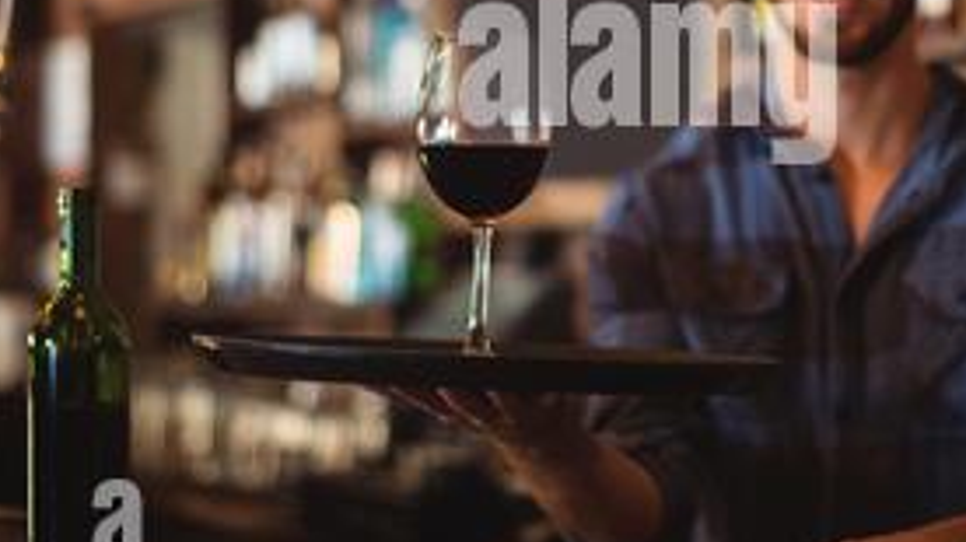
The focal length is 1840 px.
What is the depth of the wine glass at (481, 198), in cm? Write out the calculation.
Edges: (439, 33), (483, 351)
True size ~ 24.4 cm
Size in the image = sqrt((483 - 439)**2 + (351 - 33)**2) = 321 px
Distance = focal length * true size / size in the image = 1840 * 24.4 / 321 = 139.9 cm
